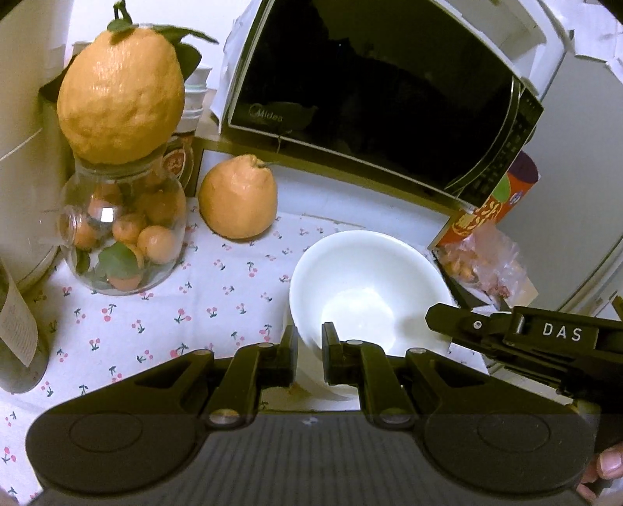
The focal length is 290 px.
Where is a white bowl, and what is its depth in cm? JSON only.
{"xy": [366, 288], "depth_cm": 22.3}
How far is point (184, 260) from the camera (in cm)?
27.8
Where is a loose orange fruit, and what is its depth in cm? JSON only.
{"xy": [238, 197], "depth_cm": 28.8}
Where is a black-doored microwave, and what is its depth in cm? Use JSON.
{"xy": [374, 97], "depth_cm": 28.3}
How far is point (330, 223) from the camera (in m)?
0.437
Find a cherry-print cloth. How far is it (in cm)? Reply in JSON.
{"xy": [164, 311], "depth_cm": 23.1}
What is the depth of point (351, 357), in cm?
10.4
